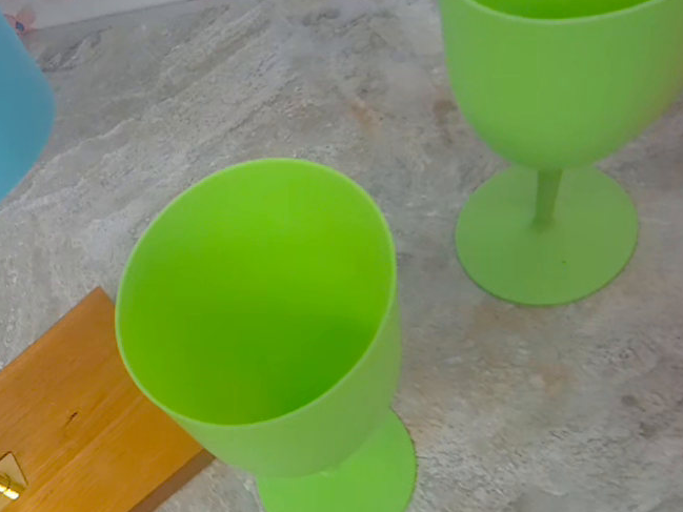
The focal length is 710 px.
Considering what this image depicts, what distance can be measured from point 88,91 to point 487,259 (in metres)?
0.299

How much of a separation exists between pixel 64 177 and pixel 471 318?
27.8 centimetres

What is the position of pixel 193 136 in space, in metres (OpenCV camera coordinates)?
(-0.098, -0.073, 0.467)

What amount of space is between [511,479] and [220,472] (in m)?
0.132

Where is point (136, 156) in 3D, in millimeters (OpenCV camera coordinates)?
(-138, -64, 469)

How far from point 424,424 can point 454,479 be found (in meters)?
0.027

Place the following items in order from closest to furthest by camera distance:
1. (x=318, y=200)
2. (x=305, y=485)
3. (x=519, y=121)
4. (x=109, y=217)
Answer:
(x=318, y=200), (x=519, y=121), (x=305, y=485), (x=109, y=217)

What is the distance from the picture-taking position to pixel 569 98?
26.0 centimetres

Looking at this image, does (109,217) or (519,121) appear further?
(109,217)

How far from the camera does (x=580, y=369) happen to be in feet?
1.170

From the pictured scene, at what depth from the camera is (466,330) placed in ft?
1.225

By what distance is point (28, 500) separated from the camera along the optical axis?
1.102ft

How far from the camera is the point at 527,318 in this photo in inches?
14.69

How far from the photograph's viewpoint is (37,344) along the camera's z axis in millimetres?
384

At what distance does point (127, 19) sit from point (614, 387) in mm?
397

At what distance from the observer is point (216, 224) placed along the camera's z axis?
0.783 feet

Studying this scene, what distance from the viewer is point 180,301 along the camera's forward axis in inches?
9.35

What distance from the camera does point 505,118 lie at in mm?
276

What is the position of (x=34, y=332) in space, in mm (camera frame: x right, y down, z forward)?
(-192, 43, 414)

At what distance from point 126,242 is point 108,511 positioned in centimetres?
16.9

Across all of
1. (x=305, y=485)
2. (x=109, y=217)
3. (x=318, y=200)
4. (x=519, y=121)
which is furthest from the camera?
(x=109, y=217)

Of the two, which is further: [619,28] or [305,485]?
[305,485]
